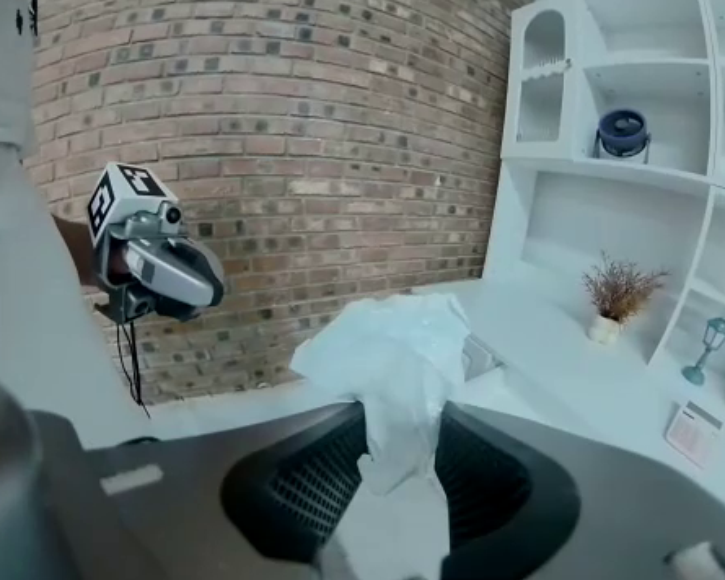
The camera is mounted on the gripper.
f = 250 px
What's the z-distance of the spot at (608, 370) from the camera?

around 409 mm

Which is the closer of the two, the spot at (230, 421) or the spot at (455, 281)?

the spot at (230, 421)

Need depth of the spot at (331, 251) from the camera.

around 855 mm

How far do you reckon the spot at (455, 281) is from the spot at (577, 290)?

around 551 mm

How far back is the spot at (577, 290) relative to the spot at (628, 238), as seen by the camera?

around 213 mm

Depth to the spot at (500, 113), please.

around 839 mm

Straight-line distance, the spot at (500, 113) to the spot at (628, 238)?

around 757 mm

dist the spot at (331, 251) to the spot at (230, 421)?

around 753 mm

